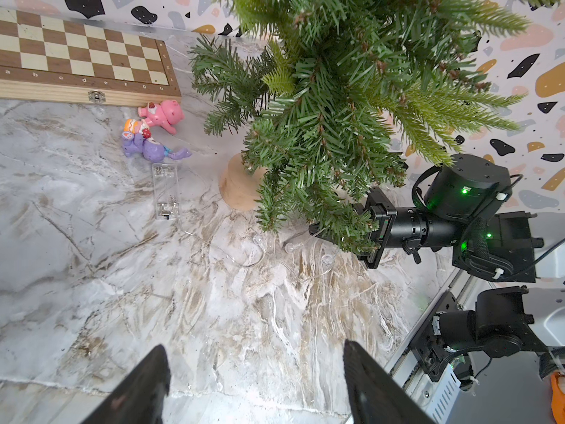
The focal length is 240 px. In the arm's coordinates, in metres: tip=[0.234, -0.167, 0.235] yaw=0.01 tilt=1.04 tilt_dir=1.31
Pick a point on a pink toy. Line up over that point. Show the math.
Pink toy: pixel (164, 116)
Where the gripper would land: (176, 360)
Gap right in the image ~ -0.075 m
Gap up in the image ~ 0.314 m
Image right, in the arm's axes = (cos(yaw), sin(yaw)) = (cos(0.01), sin(0.01)) = (1.000, 0.010)
Image up, in the arm's axes = (-sin(yaw), cos(yaw)) = (-0.010, 1.000)
Move = gap right * image right + gap up * image up = -0.075 * (1.000, 0.010) + 0.314 * (-0.010, 1.000) = (-0.078, 0.313) m
Goal = tip + move = (0.234, -0.167) + (-0.078, 0.313) = (0.156, 0.146) m
Length of the move = sqrt((-0.078)**2 + 0.313**2) = 0.323 m
Lined up already (within 0.02 m)? 0.323 >= 0.02, so no
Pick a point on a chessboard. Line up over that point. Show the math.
Chessboard: pixel (70, 51)
Where the gripper would land: (176, 360)
Gap right in the image ~ -0.208 m
Gap up in the image ~ 0.355 m
Image right, in the arm's axes = (cos(yaw), sin(yaw)) = (cos(0.01), sin(0.01)) = (1.000, 0.010)
Image up, in the arm's axes = (-sin(yaw), cos(yaw)) = (-0.010, 1.000)
Move = gap right * image right + gap up * image up = -0.208 * (1.000, 0.010) + 0.355 * (-0.010, 1.000) = (-0.212, 0.353) m
Goal = tip + move = (0.234, -0.167) + (-0.212, 0.353) = (0.022, 0.186) m
Length of the move = sqrt((-0.212)**2 + 0.353**2) = 0.412 m
Lined up already (within 0.02 m)? 0.412 >= 0.02, so no
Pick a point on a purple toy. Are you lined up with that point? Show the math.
Purple toy: pixel (150, 147)
Where the gripper would land: (176, 360)
Gap right in the image ~ -0.081 m
Gap up in the image ~ 0.246 m
Image right, in the arm's axes = (cos(yaw), sin(yaw)) = (cos(0.01), sin(0.01)) = (1.000, 0.010)
Image up, in the arm's axes = (-sin(yaw), cos(yaw)) = (-0.010, 1.000)
Move = gap right * image right + gap up * image up = -0.081 * (1.000, 0.010) + 0.246 * (-0.010, 1.000) = (-0.083, 0.245) m
Goal = tip + move = (0.234, -0.167) + (-0.083, 0.245) = (0.151, 0.078) m
Length of the move = sqrt((-0.083)**2 + 0.245**2) = 0.259 m
Lined up (within 0.02 m)? 0.259 >= 0.02, so no
